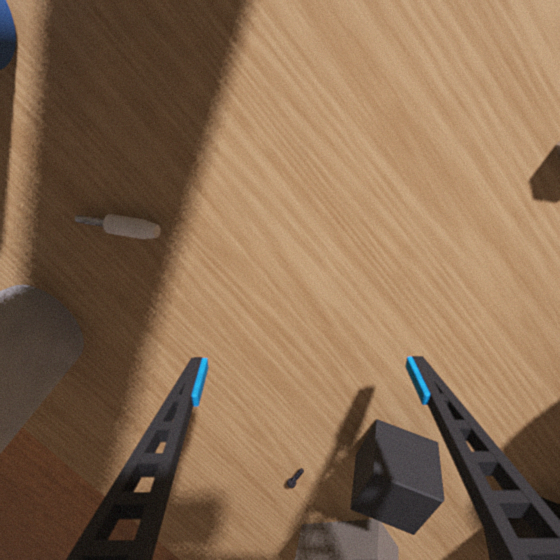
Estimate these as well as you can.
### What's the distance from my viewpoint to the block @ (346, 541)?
I'd estimate 24 centimetres.

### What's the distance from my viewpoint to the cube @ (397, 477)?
I'd estimate 17 centimetres.

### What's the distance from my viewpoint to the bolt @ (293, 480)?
I'd estimate 24 centimetres.

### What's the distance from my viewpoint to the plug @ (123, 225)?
I'd estimate 17 centimetres.

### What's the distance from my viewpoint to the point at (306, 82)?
I'd estimate 13 centimetres.

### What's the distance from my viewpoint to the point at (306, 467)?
I'd estimate 24 centimetres.

